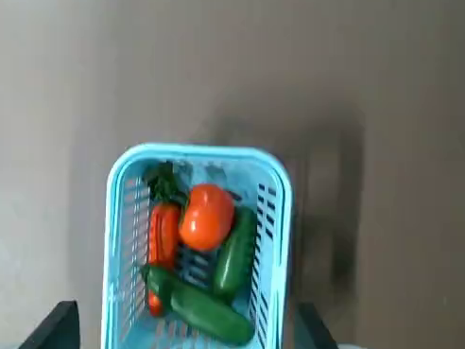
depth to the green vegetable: 0.47 meters
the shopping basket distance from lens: 0.45 meters
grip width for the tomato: 0.07 meters
